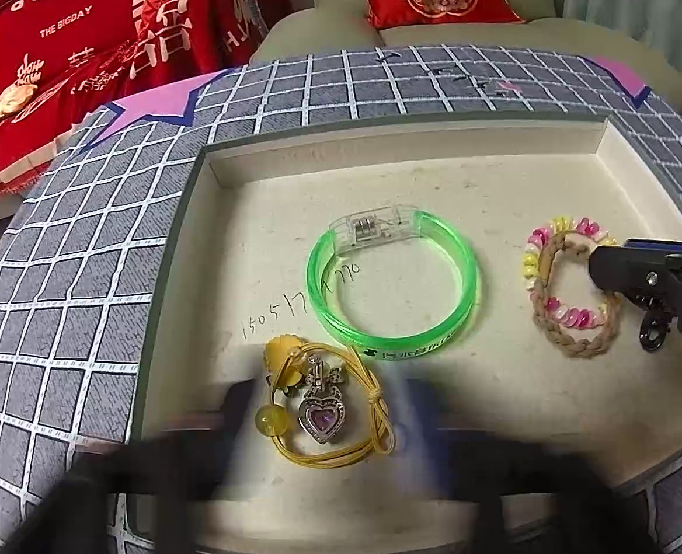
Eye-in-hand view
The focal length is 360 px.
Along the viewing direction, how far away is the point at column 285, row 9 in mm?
1065 millimetres
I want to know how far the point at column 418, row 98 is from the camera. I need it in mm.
275 millimetres
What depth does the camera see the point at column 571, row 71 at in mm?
313 millimetres
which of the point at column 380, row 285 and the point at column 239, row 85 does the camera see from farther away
The point at column 239, row 85
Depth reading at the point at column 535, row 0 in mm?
737 millimetres
